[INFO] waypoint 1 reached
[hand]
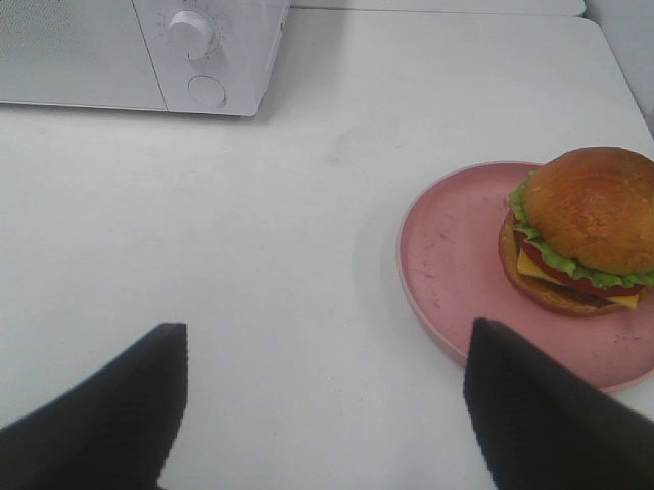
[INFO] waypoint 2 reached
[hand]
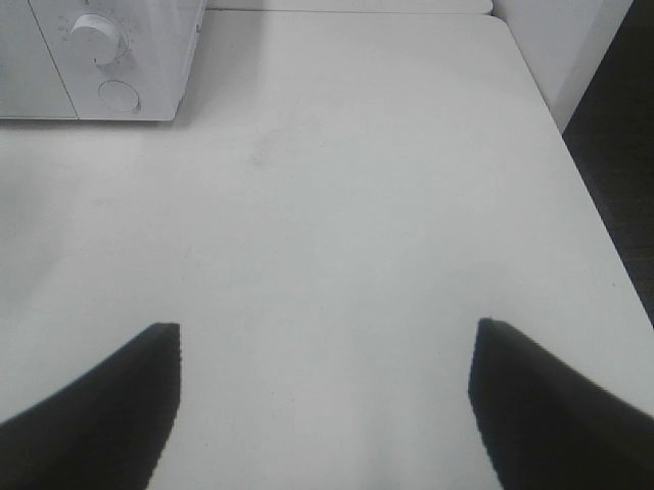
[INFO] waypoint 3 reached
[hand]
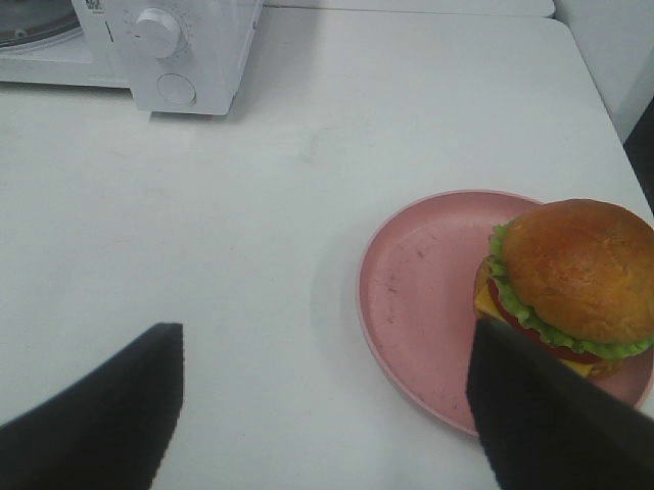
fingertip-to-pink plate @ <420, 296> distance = 11.3in
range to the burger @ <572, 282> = 12.0in
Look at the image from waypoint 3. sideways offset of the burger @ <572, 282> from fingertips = right: 5.9in
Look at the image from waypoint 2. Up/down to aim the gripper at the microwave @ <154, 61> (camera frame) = up
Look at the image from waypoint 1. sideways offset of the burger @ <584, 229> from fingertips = right: 6.6in
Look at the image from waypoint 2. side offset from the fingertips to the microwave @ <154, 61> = left: 5.6in
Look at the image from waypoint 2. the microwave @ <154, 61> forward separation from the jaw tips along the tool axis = 14.5in
